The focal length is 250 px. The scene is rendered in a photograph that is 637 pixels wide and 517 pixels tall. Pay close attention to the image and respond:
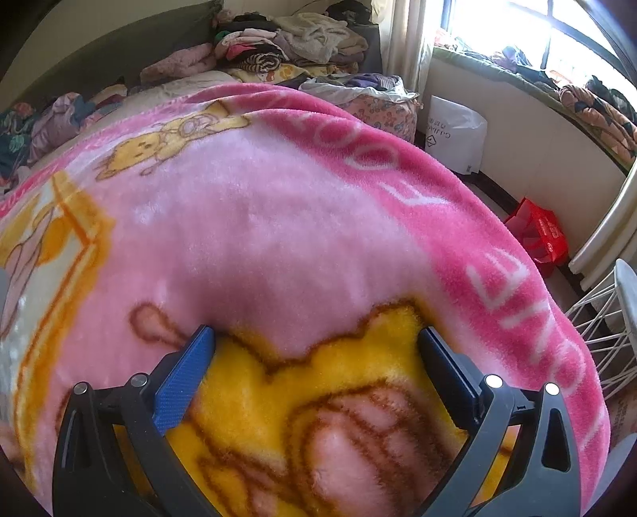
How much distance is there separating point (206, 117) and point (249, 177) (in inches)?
7.65

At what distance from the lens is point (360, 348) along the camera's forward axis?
9.1 cm

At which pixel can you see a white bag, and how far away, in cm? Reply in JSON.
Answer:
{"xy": [453, 135], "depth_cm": 93.3}

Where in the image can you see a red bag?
(537, 235)

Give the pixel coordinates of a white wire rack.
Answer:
(600, 326)

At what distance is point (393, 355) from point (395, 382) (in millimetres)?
11

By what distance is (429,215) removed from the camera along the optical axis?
0.127 m

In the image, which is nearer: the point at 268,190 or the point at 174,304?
the point at 174,304

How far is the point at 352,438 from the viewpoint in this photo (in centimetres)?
7.0

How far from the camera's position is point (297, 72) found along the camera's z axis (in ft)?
3.407

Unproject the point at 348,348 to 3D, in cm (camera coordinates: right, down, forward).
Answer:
(1.3, 3.4, 9.1)

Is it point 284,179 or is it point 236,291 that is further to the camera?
point 284,179

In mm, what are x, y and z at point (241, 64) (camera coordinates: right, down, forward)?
(-398, -1043, 931)

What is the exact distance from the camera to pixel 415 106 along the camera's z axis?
88.2cm

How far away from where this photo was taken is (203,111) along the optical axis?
0.897 ft

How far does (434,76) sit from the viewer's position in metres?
0.937

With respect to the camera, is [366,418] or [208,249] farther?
[208,249]

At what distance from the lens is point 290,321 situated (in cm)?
9.4

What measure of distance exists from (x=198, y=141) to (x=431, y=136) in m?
1.193

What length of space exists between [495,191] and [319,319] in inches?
52.72
